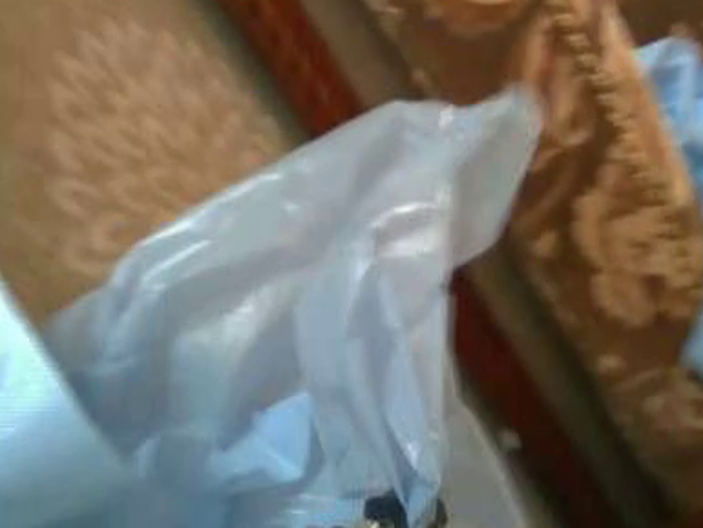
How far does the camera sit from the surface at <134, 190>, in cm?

around 69.8 centimetres

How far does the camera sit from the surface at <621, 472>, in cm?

around 102.9 centimetres

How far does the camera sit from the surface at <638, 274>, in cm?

around 80.1 centimetres

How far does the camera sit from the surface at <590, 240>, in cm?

around 78.7 centimetres

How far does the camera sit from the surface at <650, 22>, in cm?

around 122.2 centimetres

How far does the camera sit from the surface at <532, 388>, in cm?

around 100.4 centimetres

